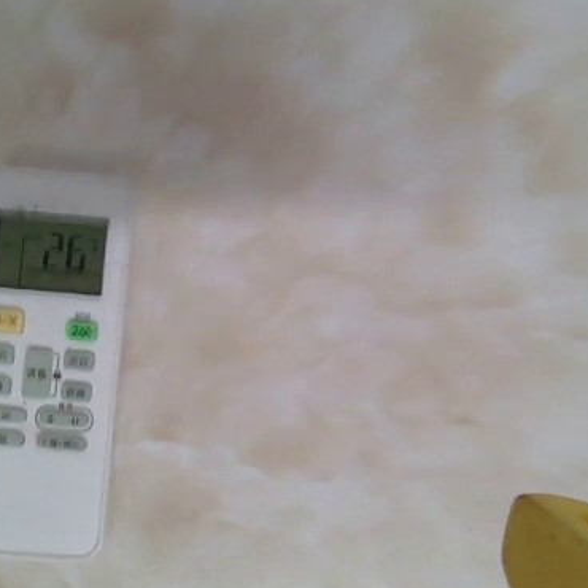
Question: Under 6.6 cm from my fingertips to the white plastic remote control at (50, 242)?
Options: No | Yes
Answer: No

